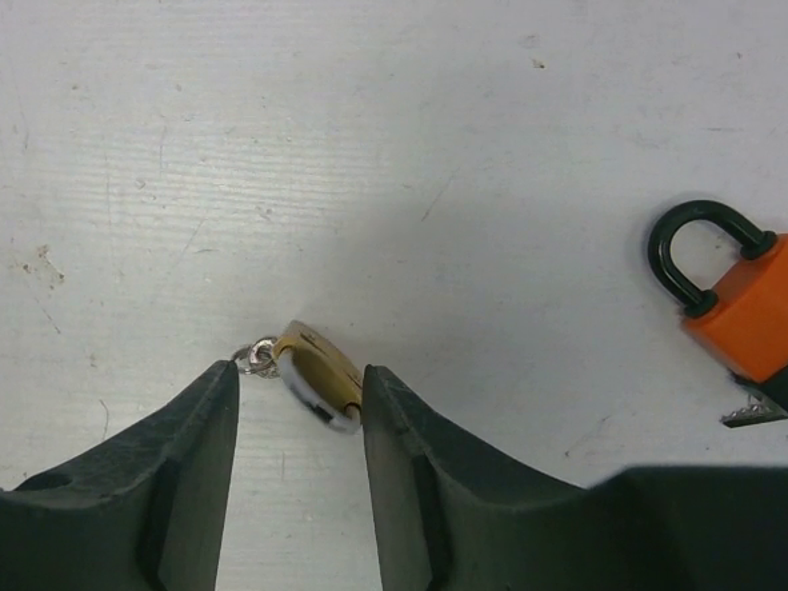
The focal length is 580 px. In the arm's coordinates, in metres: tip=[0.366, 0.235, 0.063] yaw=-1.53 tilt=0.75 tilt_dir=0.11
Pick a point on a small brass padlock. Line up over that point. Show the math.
Small brass padlock: pixel (320, 370)
Spot straight below the gripper: (310, 341)
Gap right in the picture ≈ 0.004 m
Gap up in the picture ≈ -0.009 m
Picture right, in the arm's axes = (cos(yaw), sin(yaw)) = (cos(-1.53), sin(-1.53)) = (0.041, -0.999)
Picture up, in the arm's axes = (-sin(yaw), cos(yaw)) = (0.999, 0.041)
Move = gap right * picture right + gap up * picture up = 0.004 * (0.041, -0.999) + (-0.009) * (0.999, 0.041) = (-0.009, -0.004) m
New position = tip + move = (0.366, 0.235) + (-0.009, -0.004) = (0.357, 0.231) m
Distance to move = sqrt((-0.009)^2 + (-0.004)^2) = 0.010 m
Lined up to begin with (within 0.02 m)? 0.010 < 0.02, so yes
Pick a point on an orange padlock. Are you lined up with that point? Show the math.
Orange padlock: pixel (770, 306)
Spot straight below the gripper: (310, 341)
Gap right in the picture ≈ 0.144 m
Gap up in the picture ≈ 0.015 m
Picture right, in the arm's axes = (cos(yaw), sin(yaw)) = (cos(-1.53), sin(-1.53)) = (0.041, -0.999)
Picture up, in the arm's axes = (-sin(yaw), cos(yaw)) = (0.999, 0.041)
Move = gap right * picture right + gap up * picture up = 0.144 * (0.041, -0.999) + 0.015 * (0.999, 0.041) = (0.021, -0.143) m
New position = tip + move = (0.366, 0.235) + (0.021, -0.143) = (0.387, 0.092) m
Distance to move = sqrt(0.021^2 + (-0.143)^2) = 0.145 m
Lined up (within 0.02 m)? 0.145 >= 0.02, so no
